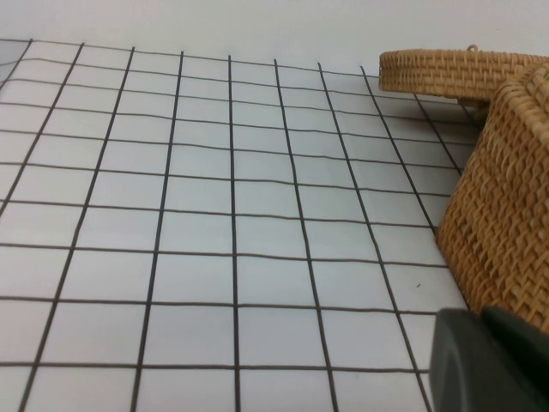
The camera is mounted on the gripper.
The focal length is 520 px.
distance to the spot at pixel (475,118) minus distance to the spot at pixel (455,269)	229mm
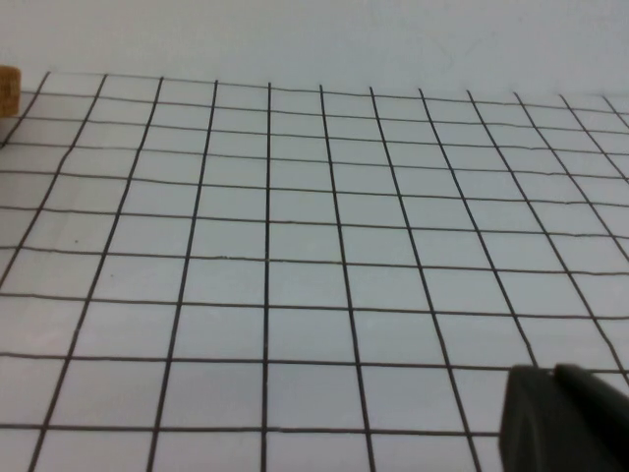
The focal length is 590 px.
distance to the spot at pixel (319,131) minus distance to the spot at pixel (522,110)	-96mm
